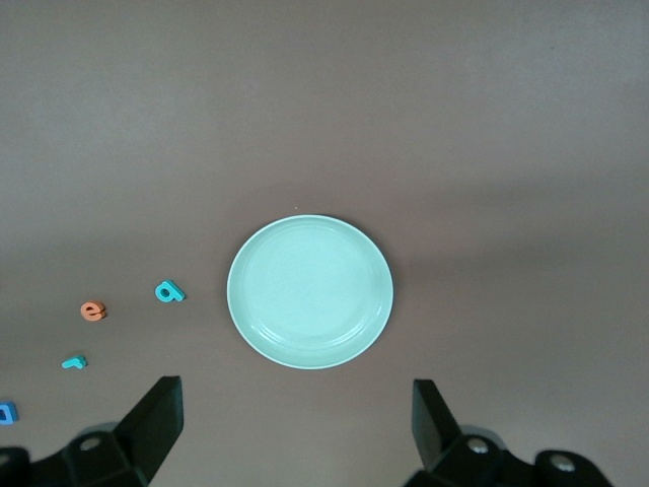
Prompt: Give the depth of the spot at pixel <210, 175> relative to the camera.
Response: The camera's distance to the spot at pixel <210, 175> comes out to 45.5 centimeters.

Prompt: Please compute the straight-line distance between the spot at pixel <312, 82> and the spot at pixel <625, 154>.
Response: Straight-line distance, the spot at pixel <312, 82> to the spot at pixel <625, 154>: 36.9 centimeters.

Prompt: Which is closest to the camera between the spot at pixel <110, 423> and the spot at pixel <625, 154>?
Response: Of the two, the spot at pixel <110, 423> and the spot at pixel <625, 154>, the one nearest the camera is the spot at pixel <625, 154>.

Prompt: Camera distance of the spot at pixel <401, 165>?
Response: The camera is separated from the spot at pixel <401, 165> by 45.2 centimeters.

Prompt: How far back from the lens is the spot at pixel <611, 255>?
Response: The camera's distance to the spot at pixel <611, 255> comes out to 48.2 centimeters.

